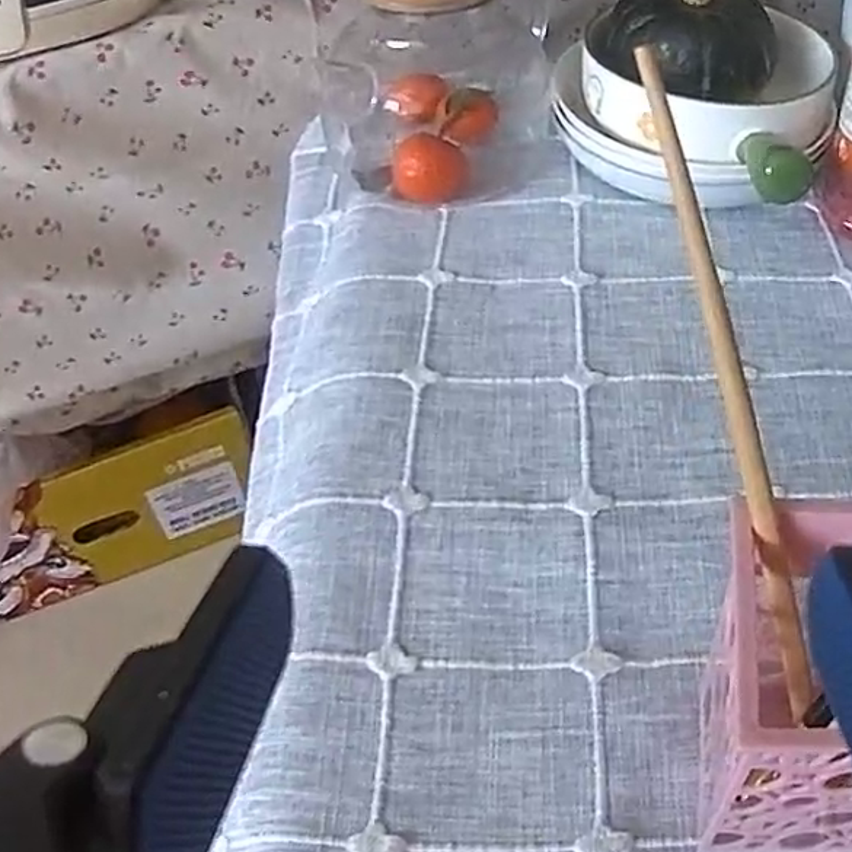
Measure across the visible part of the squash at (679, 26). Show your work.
Physical size ≈ 9.8 cm
Edges: (613, 4), (776, 59)
Size in pixels = sqrt((776 - 613)^2 + (59 - 4)^2) = 172 px
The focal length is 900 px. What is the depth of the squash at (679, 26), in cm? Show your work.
Distance from the camera = focal length * physical size / size in pixels = 900 * 9.8 / 172 = 51.3 cm
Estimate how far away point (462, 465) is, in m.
0.37
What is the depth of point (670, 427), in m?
0.39
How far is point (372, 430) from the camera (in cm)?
38.1
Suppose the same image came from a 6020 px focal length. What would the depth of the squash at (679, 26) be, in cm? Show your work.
Distance from the camera = focal length * physical size / size in pixels = 6020 * 9.8 / 172 = 343.0 cm
